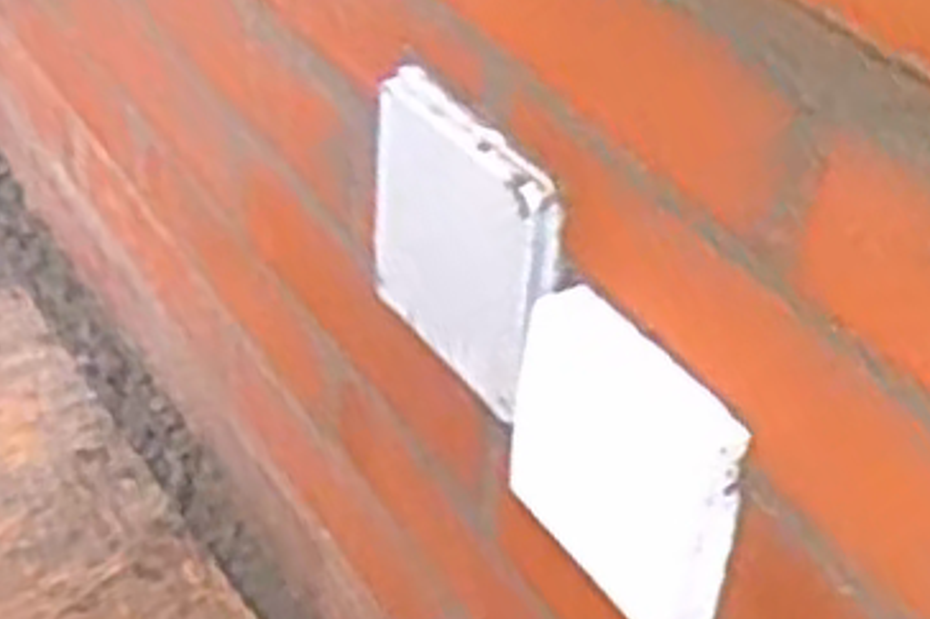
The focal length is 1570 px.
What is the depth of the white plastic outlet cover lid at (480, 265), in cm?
57.1
